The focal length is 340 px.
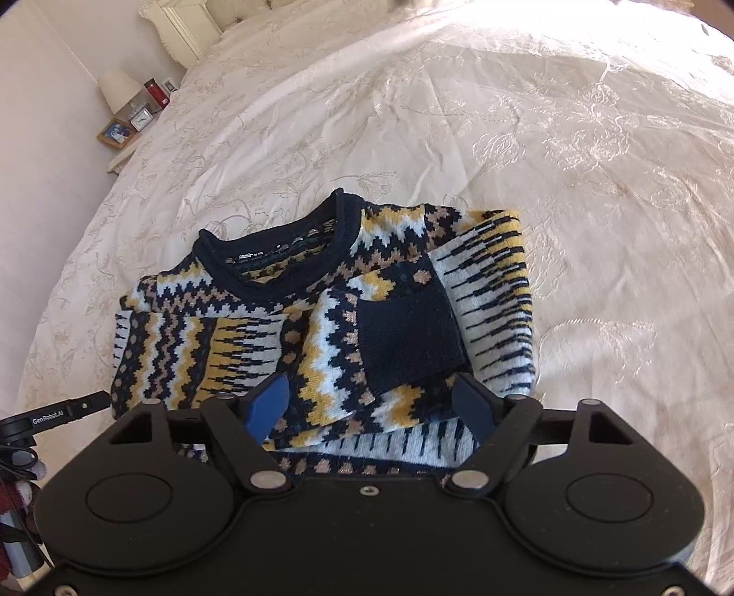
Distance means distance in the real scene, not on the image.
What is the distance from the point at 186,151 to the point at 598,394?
31.24 inches

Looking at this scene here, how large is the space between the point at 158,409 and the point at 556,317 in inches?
8.77

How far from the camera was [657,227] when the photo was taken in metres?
0.185

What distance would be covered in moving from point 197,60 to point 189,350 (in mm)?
1571

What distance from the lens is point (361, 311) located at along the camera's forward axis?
0.813 ft

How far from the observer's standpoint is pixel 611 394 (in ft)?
0.548

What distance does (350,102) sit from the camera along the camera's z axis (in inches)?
16.81

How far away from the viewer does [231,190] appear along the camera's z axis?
0.411 meters

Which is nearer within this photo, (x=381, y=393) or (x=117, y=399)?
(x=381, y=393)

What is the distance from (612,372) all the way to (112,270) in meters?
0.689

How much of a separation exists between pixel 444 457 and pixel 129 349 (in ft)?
1.184

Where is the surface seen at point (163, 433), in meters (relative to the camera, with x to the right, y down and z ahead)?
(-0.051, 0.031, 0.067)

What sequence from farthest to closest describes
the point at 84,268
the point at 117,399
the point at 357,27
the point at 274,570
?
1. the point at 357,27
2. the point at 84,268
3. the point at 117,399
4. the point at 274,570

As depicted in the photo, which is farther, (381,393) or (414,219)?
(414,219)

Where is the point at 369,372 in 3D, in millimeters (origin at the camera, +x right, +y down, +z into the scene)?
(-3, 46, 226)

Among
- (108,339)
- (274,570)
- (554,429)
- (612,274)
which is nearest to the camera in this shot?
(274,570)

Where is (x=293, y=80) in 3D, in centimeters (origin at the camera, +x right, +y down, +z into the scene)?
(-15.1, -42.8, 54.0)

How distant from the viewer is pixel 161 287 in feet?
1.104

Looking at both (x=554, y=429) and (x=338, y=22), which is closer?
(x=554, y=429)

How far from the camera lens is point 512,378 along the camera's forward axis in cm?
18.4

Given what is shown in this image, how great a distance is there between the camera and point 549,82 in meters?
0.311

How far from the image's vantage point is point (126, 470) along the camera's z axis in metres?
0.050

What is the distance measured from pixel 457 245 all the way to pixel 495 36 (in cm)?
45.8
